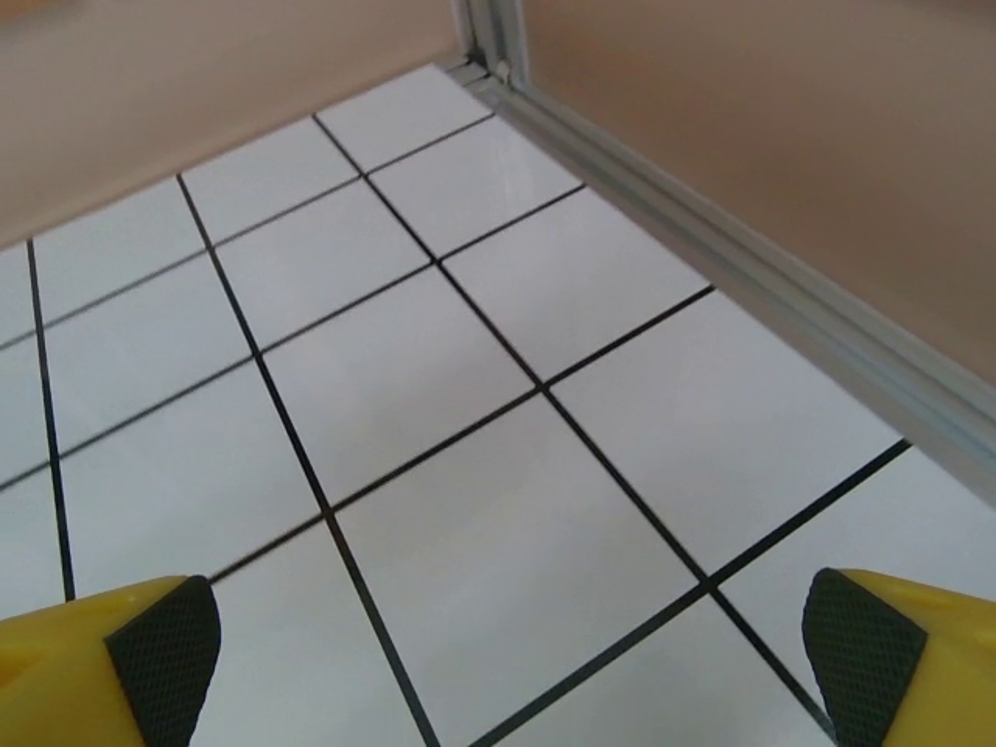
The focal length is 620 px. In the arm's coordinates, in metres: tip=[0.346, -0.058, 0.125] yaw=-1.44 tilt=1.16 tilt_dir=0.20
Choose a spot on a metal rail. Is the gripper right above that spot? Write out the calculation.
Metal rail: pixel (733, 259)
Where the gripper would land: (576, 742)
Offset right in the picture ≈ 0.092 m
Offset up in the picture ≈ 0.193 m
Picture right, in the arm's axes = (cos(yaw), sin(yaw)) = (cos(-1.44), sin(-1.44)) = (0.130, -0.991)
Picture up, in the arm's axes = (-sin(yaw), cos(yaw)) = (0.991, 0.130)
Move = offset right · picture right + offset up · picture up = 0.092 · (0.130, -0.991) + 0.193 · (0.991, 0.130) = (0.203, -0.066) m
Target = tip + move = (0.346, -0.058) + (0.203, -0.066) = (0.549, -0.124) m
Length of the move = √(0.203² + (-0.066)²) = 0.213 m
Lined up (within 0.02 m)? 0.213 ≥ 0.02, so no
